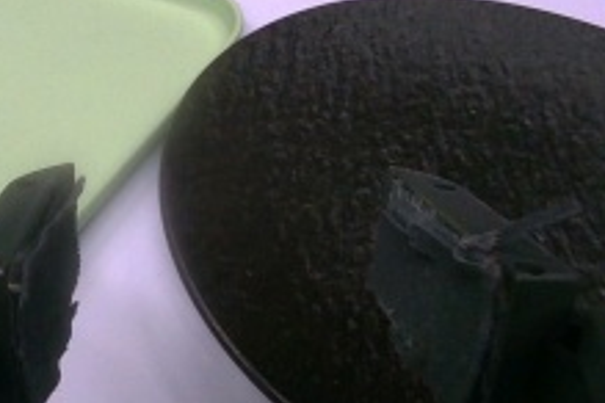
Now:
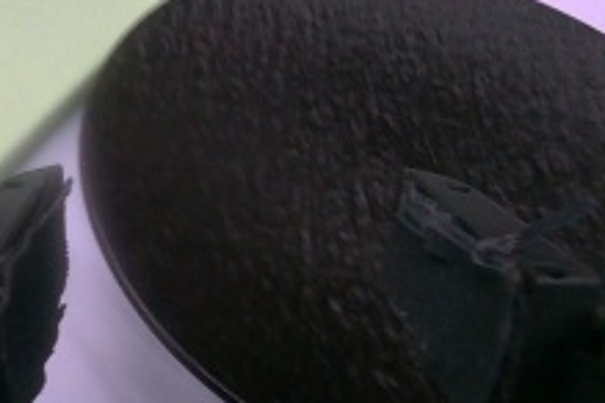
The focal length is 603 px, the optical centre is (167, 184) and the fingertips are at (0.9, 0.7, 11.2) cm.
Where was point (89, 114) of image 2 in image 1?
[165, 159]
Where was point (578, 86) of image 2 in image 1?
out of view
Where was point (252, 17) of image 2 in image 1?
[315, 59]
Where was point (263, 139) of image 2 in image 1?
[335, 178]
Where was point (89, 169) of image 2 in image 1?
[168, 213]
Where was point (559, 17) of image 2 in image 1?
out of view
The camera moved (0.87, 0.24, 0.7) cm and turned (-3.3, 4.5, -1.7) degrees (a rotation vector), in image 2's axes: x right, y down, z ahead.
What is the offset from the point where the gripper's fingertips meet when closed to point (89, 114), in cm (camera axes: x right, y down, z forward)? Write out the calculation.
In image 1: (165, 159)
Lens distortion: small
With the camera's turn undone = (165, 159) rotated by (3.3, -4.5, 1.7) degrees = (119, 123)
Shift in x = 119 − 89 = 30 px
Pixels from centre = 119 − 167 = -48 px
Depth = (focal length × move right − pixels from centre × move ahead) ÷ shift = (603 × 0.87 − (-48) × 0.7) ÷ 30 = (524.61 − (-33.6)) ÷ 30 = 558.21 ÷ 30 = 18.6 cm
Right of the camera = (x − centre x) × depth ÷ focal length = (89 − 167) × 18.6 ÷ 603 = -2.4 cm
Down from the camera = (y − centre y) × depth ÷ focal length = (114 − 184) × 18.6 ÷ 603 = -2.2 cm
From the fingertips = (right, down, depth) − fingertips = (-2.4, -2.2, 18.6) − (0.9, 0.7, 11.2) = (-3.3, -2.9, 7.4) cm
Between the fingers? no
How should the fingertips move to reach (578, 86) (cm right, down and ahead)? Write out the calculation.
In image 1: out of view, so can't triangulate
Depth ≈ 20.8 cm
Right of the camera = (x − centre x) × depth ÷ focal length = (578 − 167) × 20.8 ÷ 603 = 14.2 cm
Down from the camera = (y − centre y) × depth ÷ focal length = (86 − 184) × 20.8 ÷ 603 = -3.4 cm
From the fingertips = (right, down, depth) − fingertips = (14.2, -3.4, 20.8) − (0.9, 0.7, 11.2) = (13.3, -4.1, 9.6) cm
Between the fingers? no
